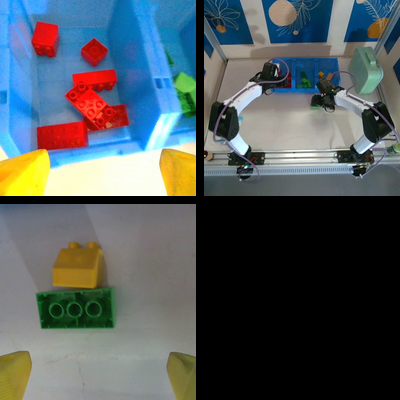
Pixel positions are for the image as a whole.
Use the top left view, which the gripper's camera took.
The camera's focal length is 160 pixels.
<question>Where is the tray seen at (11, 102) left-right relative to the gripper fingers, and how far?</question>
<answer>7.9cm to the left</answer>
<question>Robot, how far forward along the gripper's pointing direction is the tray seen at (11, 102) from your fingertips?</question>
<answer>5.2cm</answer>
